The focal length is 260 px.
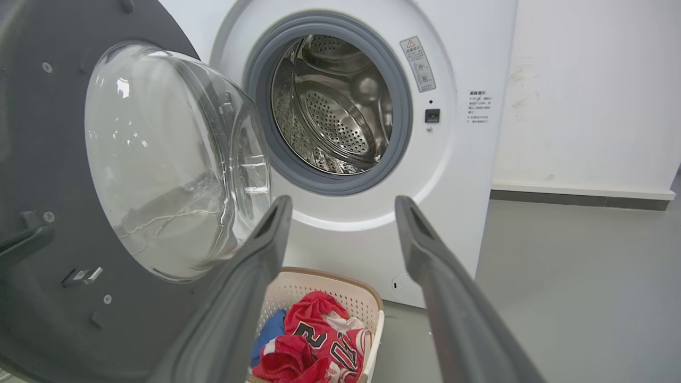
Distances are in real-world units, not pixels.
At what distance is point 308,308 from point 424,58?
0.540 m

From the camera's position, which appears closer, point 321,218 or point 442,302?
point 442,302

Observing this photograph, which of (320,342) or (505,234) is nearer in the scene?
(320,342)

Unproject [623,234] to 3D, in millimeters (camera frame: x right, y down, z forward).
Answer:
(888, 142, 767)

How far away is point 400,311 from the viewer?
655 millimetres

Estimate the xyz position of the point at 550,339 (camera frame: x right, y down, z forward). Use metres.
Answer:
(0.461, 0.327, 0.543)

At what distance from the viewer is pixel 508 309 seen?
61.6 cm

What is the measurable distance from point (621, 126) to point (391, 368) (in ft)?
3.236

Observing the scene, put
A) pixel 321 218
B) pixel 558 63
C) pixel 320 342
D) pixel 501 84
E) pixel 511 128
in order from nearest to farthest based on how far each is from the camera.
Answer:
pixel 501 84, pixel 320 342, pixel 321 218, pixel 558 63, pixel 511 128

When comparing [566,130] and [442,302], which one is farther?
[566,130]

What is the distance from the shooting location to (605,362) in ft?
1.588

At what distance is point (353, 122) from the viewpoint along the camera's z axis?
2.880 ft

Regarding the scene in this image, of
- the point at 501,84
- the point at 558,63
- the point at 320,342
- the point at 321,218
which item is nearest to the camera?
the point at 501,84

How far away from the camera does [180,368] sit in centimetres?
5.2

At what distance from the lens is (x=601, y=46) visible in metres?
0.702

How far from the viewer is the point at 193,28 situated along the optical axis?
48.4cm

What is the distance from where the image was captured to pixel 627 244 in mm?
730

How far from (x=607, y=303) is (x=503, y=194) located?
1.605 ft

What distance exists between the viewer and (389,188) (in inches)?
20.29

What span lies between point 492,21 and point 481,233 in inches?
13.26

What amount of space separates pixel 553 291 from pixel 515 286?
87 millimetres

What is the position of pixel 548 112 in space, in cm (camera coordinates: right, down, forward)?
(68.6, -24.8, 83.1)

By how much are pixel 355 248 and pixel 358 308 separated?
0.132 m
